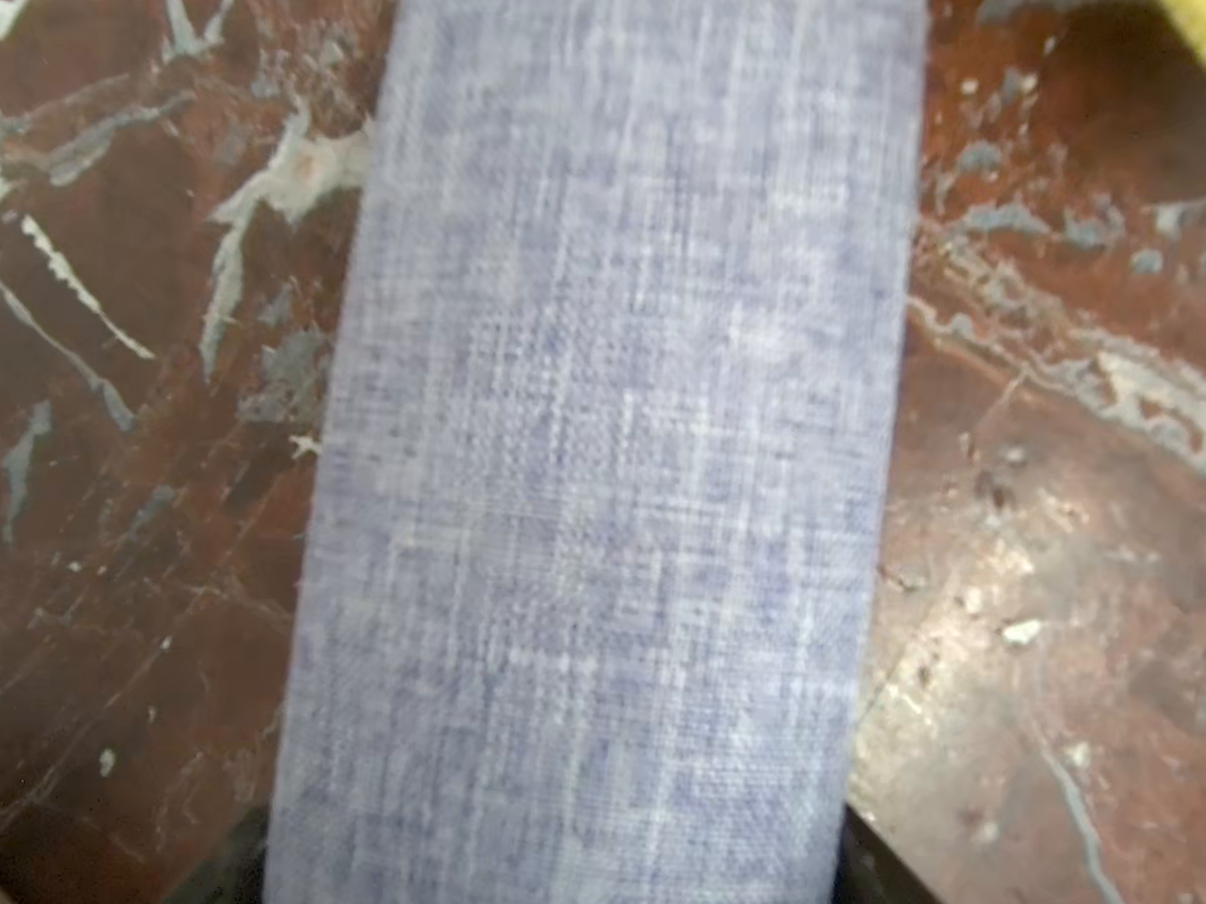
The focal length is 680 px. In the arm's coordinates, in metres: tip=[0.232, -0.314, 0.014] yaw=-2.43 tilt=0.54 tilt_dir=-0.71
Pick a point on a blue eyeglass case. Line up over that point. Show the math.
Blue eyeglass case: pixel (587, 441)
Where the gripper would land: (547, 840)
Error right in the image ≈ 0.007 m
Error up in the image ≈ 0.049 m
Image right, in the arm's axes = (cos(yaw), sin(yaw)) = (cos(-2.43), sin(-2.43)) = (-0.757, -0.653)
Image up, in the arm's axes = (-sin(yaw), cos(yaw)) = (0.653, -0.757)
Move = error right · image right + error up · image up = 0.007 · (-0.757, -0.653) + 0.049 · (0.653, -0.757) = (0.027, -0.042) m
Target = tip + move = (0.232, -0.314) + (0.027, -0.042) = (0.259, -0.356) m
Distance to move = √(0.027² + (-0.042)²) = 0.050 m
Lined up to begin with (within 0.02 m)? 0.050 ≥ 0.02, so no
